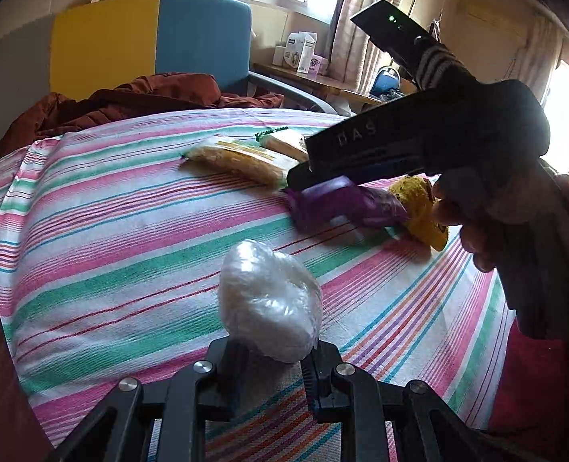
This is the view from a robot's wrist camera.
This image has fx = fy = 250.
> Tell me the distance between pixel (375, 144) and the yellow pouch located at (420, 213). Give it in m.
Approx. 0.136 meters.
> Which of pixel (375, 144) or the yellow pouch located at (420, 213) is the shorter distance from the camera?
Pixel (375, 144).
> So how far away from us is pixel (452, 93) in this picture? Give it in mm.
Approx. 74 millimeters.
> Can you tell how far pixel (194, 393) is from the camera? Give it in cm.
Approx. 5.9 centimeters.
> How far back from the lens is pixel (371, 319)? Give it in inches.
Approx. 5.5 inches.
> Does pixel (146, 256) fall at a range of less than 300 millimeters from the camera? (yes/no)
Yes.
